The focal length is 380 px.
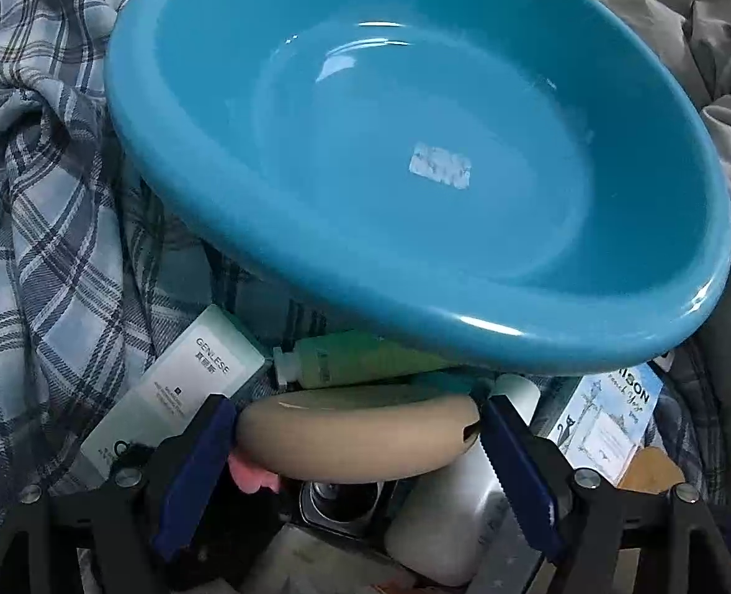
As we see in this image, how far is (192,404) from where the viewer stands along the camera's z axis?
112mm

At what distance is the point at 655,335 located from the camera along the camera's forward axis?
0.311ft

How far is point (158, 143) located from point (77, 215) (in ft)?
0.298

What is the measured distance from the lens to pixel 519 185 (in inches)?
8.73

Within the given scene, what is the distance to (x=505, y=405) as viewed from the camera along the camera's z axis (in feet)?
0.337

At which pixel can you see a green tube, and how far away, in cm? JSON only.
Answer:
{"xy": [353, 365], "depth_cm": 15.2}

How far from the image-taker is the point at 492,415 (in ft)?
0.329

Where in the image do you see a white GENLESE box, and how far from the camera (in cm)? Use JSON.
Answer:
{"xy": [184, 382], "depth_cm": 11.3}

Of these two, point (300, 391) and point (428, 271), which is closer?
point (428, 271)

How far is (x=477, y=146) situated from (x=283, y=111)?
12.5 cm

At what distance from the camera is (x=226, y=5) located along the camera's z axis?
16.1 cm

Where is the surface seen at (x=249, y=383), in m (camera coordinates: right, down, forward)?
(-0.039, 0.029, 0.123)

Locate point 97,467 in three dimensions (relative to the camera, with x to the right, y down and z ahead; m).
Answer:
(-0.096, 0.061, 0.102)

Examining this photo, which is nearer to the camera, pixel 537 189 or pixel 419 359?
pixel 419 359

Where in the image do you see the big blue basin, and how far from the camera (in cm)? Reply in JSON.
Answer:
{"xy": [421, 139], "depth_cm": 22.1}

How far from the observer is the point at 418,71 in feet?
0.810

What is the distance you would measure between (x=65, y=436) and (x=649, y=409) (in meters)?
0.278

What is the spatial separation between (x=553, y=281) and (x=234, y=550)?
19.5 centimetres

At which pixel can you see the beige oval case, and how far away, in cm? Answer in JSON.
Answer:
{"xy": [358, 441], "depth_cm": 8.8}

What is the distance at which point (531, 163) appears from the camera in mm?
231
